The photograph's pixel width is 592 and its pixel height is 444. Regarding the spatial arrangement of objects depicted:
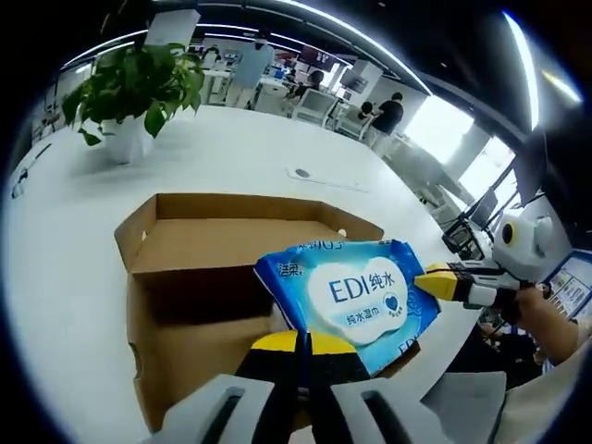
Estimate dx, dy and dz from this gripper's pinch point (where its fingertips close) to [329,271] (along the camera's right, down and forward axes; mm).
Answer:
(21, -28, 22)

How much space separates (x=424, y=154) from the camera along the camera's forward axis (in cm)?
355.3

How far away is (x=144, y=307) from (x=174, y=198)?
0.552ft

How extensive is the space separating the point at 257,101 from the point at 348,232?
9.520 ft

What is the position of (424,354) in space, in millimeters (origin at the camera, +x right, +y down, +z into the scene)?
(237, 225, 289)

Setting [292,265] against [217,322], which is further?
[217,322]

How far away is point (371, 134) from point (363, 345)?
142.44 inches

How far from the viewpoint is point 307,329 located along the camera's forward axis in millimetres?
107

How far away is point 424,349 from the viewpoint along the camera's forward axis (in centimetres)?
29.7

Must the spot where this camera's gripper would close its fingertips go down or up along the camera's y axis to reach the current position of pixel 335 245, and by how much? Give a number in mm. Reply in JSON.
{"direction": "up", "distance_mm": 47}

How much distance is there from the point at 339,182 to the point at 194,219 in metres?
0.43

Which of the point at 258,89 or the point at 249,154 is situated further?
the point at 258,89

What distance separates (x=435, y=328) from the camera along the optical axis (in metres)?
0.35

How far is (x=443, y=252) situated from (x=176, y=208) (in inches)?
32.15

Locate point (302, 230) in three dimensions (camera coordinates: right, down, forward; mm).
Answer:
(-5, -17, 306)

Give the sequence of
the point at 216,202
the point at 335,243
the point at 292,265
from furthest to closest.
the point at 216,202 → the point at 335,243 → the point at 292,265

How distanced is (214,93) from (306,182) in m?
3.38

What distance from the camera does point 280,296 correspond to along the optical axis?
0.12 meters

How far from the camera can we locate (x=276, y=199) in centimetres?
32.4

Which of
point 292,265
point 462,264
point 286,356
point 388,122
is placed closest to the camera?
point 286,356

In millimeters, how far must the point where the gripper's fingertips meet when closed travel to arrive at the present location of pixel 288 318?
15

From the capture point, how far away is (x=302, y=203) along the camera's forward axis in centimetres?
35.3

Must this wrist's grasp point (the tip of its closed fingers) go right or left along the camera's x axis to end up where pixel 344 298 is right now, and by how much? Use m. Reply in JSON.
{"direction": "right", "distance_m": 0.031}

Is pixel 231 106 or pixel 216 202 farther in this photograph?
pixel 231 106

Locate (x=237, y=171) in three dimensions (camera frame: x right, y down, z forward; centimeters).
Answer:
(-15.7, -16.3, 41.1)

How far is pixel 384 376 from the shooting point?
16.3 centimetres

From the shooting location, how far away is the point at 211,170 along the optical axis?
0.38m
